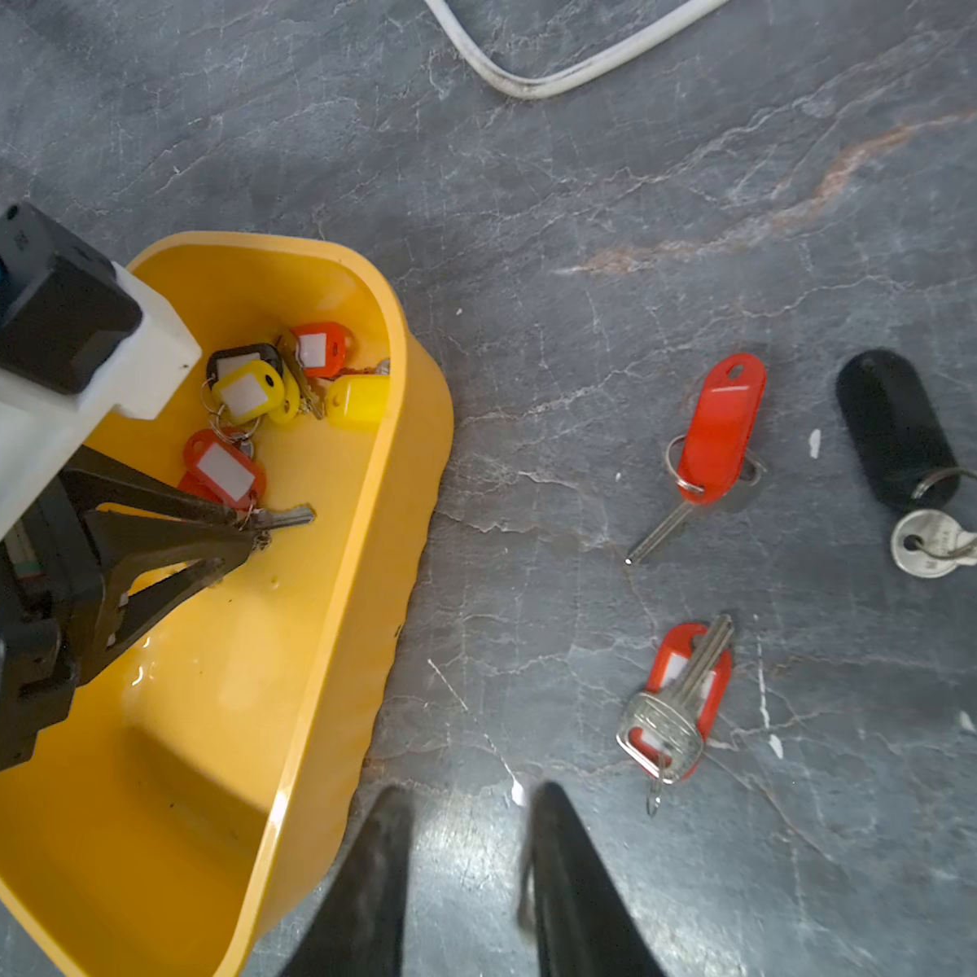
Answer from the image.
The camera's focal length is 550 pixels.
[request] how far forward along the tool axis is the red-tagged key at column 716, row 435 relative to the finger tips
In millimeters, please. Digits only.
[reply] 103
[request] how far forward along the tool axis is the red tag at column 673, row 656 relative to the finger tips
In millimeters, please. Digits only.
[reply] 77
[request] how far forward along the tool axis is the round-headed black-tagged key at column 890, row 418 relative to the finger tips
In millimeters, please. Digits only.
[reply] 95
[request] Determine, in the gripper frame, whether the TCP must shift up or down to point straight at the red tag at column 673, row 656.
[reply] down
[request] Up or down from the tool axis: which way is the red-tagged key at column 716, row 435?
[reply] up
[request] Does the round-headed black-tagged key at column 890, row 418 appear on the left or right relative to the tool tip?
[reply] right
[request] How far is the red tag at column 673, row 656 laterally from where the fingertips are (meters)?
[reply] right 0.066
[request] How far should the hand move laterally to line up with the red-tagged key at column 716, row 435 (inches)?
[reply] right 3.1
